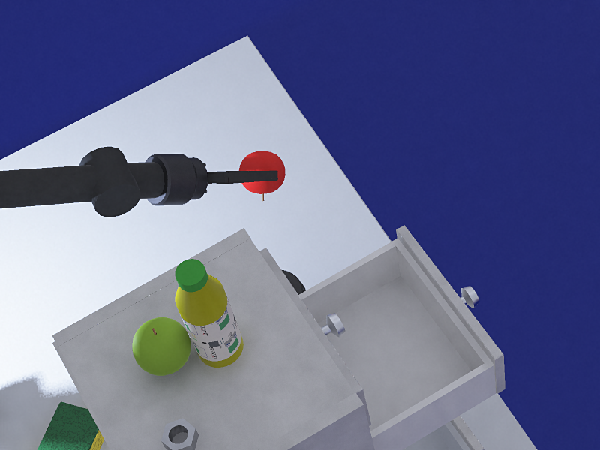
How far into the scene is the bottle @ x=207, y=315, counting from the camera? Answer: Approximately 4.6 feet.
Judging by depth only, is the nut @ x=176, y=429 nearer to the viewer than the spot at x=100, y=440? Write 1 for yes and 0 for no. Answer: 1
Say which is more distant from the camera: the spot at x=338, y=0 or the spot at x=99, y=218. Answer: The spot at x=338, y=0.
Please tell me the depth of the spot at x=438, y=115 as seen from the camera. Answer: Approximately 11.5 feet.
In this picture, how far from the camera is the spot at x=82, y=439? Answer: Approximately 6.7 feet.
